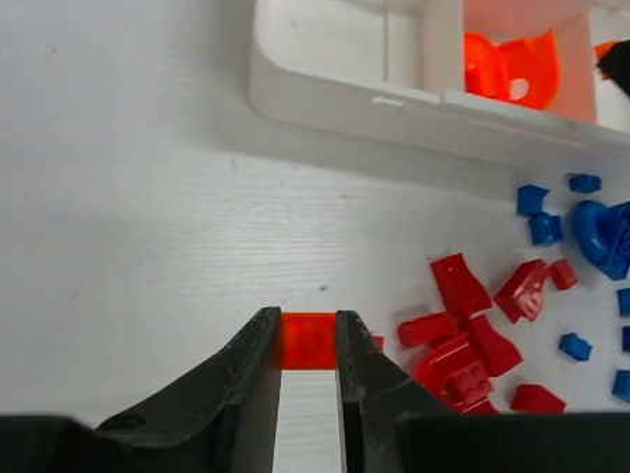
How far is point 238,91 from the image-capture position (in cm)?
27.5

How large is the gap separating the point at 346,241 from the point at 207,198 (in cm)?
7.1

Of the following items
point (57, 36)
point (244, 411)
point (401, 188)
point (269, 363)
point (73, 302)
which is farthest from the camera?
point (401, 188)

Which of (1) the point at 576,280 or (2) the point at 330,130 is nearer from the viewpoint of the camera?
(2) the point at 330,130

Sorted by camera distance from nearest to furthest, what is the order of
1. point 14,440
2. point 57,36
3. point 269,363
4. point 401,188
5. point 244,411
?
point 14,440, point 244,411, point 269,363, point 57,36, point 401,188

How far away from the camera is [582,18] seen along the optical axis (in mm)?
309

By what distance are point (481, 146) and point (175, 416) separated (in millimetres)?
247

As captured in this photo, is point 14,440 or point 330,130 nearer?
point 14,440

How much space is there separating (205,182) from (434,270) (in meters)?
0.124

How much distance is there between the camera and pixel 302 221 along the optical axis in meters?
0.269

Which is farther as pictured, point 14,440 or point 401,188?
point 401,188

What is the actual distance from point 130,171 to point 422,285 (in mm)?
153

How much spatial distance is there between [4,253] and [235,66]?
0.137 m

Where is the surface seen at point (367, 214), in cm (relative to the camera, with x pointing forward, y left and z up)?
(28.2, -2.8, 1.1)

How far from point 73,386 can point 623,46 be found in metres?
0.267

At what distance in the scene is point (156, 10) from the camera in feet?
0.887

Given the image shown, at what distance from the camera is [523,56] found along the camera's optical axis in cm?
30.7

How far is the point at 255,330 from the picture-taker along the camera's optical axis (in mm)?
126

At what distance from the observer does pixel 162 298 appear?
241mm

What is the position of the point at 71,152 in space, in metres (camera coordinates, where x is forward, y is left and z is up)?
(0.243, 0.106, 0.037)

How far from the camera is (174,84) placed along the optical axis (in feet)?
0.869

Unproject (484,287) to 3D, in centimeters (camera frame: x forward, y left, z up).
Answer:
(29.4, -9.3, -2.8)

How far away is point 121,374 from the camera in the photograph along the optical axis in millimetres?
229
